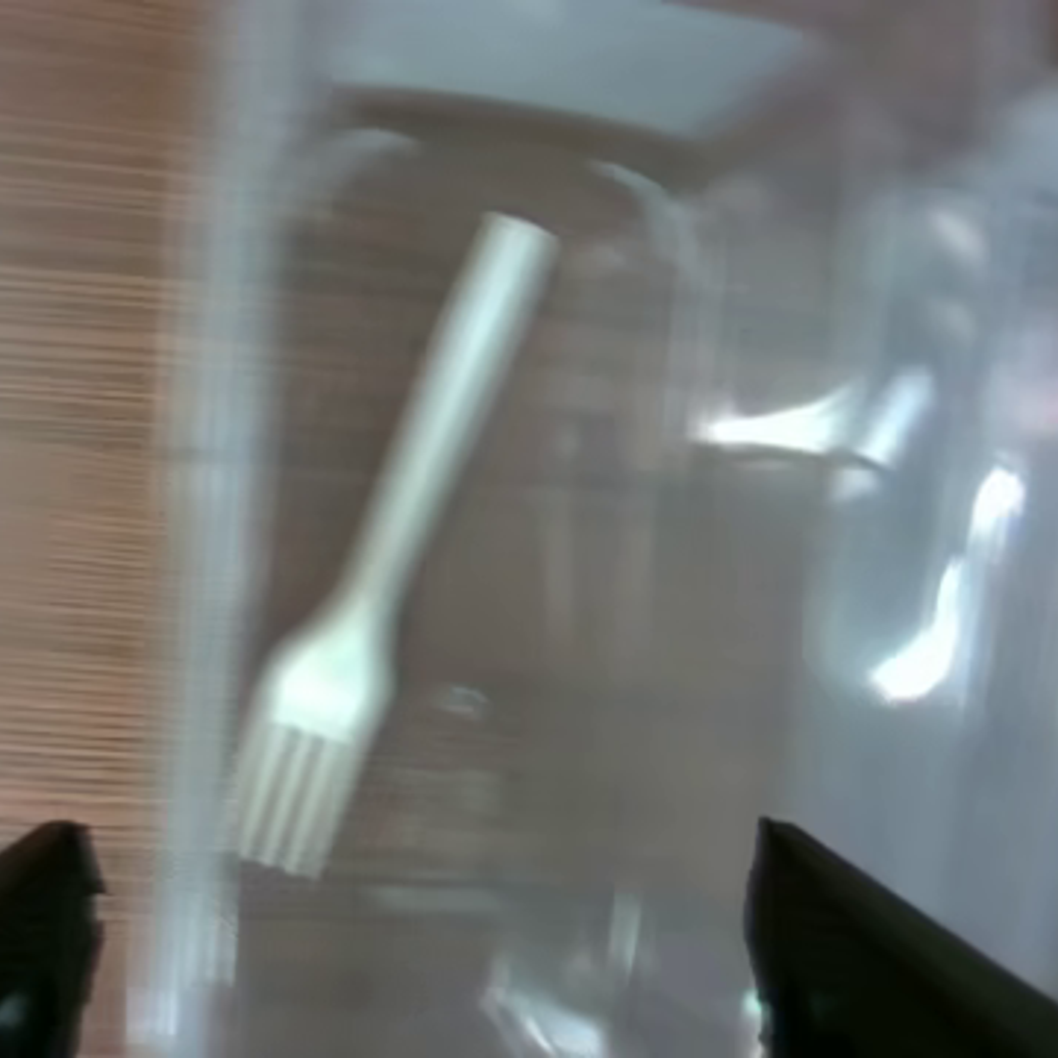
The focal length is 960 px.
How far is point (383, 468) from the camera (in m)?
0.246
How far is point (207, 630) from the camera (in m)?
0.243
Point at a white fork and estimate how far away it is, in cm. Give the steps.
Location: (324, 686)
Opposite edges: (258, 859), (508, 218)
Apparent size = sqrt((508 - 258)^2 + (859 - 218)^2) = 688 px
Physical size: about 17.9 cm
Distance = focal length * physical size / apparent size = 960 * 17.9 / 688 = 25.0 cm
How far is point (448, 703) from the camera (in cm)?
25.5
